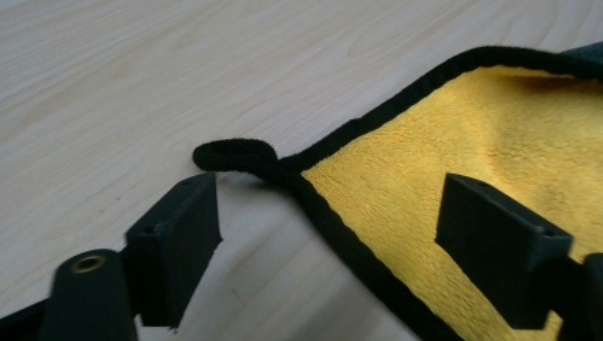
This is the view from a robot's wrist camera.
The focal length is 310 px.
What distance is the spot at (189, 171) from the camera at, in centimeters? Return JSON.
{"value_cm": 13.9}
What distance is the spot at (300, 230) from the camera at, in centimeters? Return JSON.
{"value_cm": 12.7}
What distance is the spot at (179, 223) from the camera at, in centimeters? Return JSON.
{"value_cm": 6.8}
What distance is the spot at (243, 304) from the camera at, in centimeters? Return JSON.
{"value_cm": 11.2}
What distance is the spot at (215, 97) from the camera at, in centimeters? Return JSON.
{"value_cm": 16.1}
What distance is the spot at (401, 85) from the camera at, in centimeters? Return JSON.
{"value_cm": 17.0}
